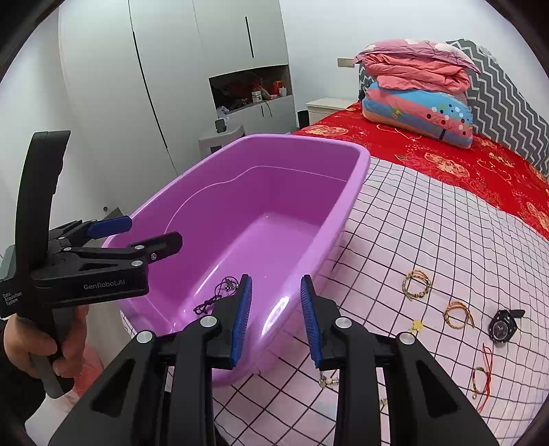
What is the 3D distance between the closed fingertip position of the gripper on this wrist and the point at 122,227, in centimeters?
19.6

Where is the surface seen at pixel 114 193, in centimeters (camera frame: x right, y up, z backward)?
(-114.0, 28.8, -114.5)

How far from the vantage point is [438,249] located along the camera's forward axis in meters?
0.353

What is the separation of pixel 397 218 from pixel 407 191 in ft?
0.450

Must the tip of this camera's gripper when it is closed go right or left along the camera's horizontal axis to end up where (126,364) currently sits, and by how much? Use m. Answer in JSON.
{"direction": "left", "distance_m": 0.058}

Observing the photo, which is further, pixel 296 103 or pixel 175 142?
pixel 296 103

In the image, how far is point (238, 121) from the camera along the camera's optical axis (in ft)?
5.554

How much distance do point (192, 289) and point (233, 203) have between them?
182 millimetres

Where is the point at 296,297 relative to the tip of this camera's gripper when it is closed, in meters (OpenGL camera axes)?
(0.013, -0.006, -0.007)

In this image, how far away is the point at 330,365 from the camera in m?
0.069

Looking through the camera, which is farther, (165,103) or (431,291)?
(165,103)

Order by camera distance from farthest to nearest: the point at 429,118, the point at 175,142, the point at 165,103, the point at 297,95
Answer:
1. the point at 297,95
2. the point at 175,142
3. the point at 165,103
4. the point at 429,118

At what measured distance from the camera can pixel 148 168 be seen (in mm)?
1280

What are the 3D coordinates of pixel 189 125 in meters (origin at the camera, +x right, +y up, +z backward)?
(-0.664, 0.835, -1.362)

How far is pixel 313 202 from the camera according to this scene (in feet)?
1.319

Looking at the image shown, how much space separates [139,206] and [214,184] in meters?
1.355

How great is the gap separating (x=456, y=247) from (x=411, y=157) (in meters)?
0.456

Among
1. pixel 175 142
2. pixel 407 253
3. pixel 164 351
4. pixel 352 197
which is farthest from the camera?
pixel 175 142

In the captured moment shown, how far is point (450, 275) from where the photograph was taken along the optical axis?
0.305m

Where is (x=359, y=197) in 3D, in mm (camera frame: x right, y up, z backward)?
(209, 92, -493)

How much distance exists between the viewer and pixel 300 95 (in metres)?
1.986

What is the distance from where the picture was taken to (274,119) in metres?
2.000

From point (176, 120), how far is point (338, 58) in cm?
156.1

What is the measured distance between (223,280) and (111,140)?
134.5 centimetres

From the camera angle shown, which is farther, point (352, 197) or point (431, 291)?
point (431, 291)

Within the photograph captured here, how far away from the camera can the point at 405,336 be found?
7.0cm

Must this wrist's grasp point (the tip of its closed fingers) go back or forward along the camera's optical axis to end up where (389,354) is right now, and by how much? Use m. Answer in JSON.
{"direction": "back", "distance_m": 0.063}
